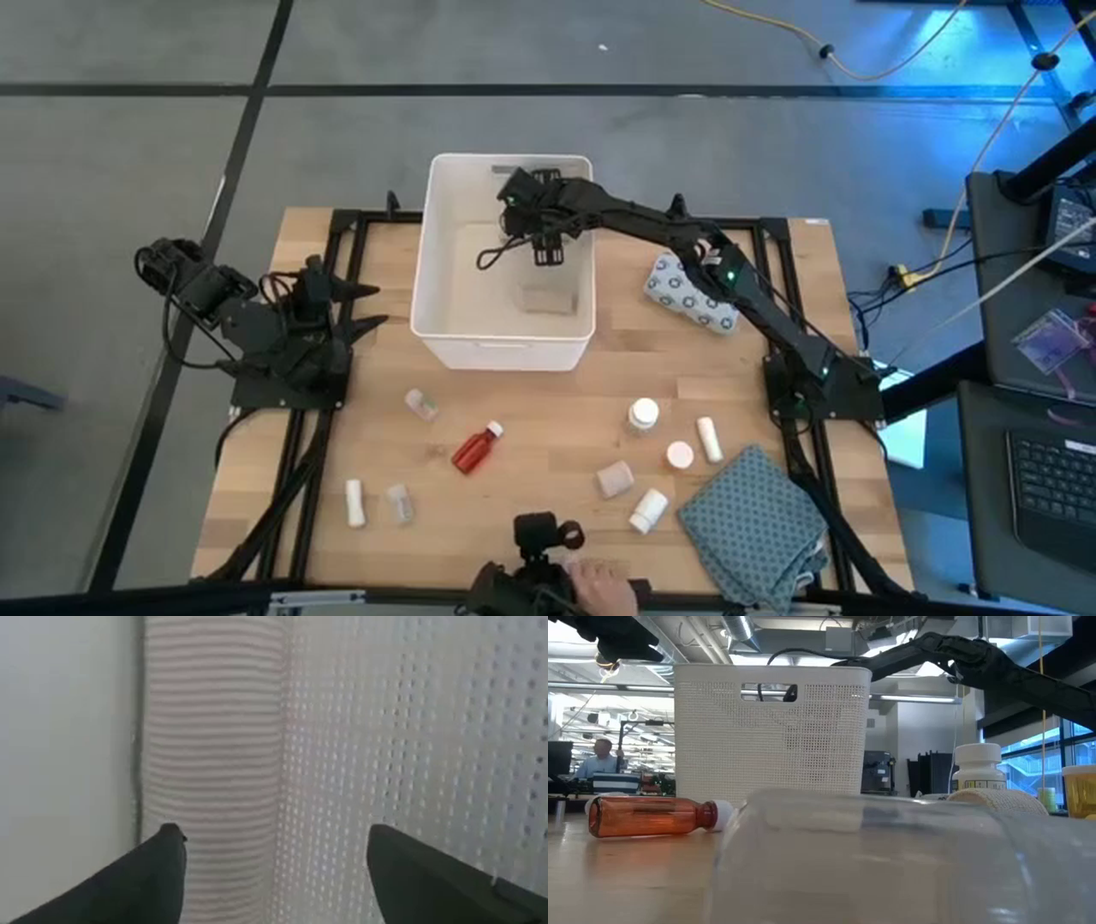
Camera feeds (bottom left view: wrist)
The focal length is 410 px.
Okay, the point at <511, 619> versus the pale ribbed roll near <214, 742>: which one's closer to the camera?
the point at <511, 619>
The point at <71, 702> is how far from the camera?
about 0.129 meters
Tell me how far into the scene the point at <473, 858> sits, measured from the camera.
about 0.107 meters
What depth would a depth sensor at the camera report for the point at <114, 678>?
about 0.137 meters
